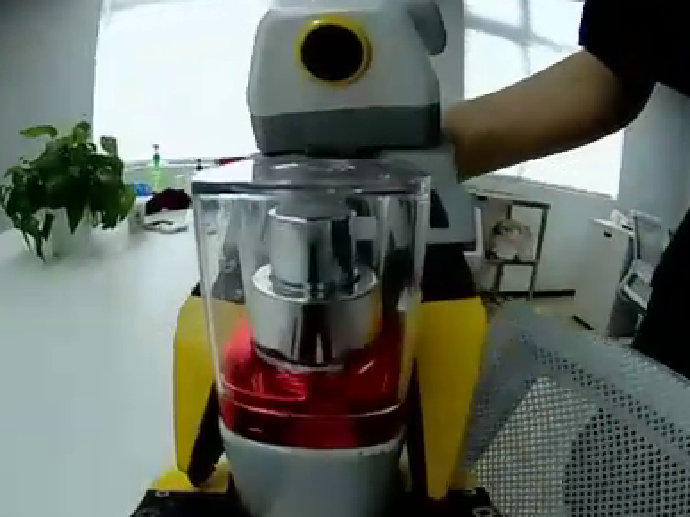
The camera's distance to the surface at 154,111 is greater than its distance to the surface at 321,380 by 199 cm.
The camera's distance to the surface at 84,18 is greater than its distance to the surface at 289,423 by 163 cm.
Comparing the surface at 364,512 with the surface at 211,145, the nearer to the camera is the surface at 364,512.
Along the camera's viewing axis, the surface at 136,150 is 209 cm out.
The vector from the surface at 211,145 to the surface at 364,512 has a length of 242 cm.
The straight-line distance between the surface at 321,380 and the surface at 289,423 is 1 cm.
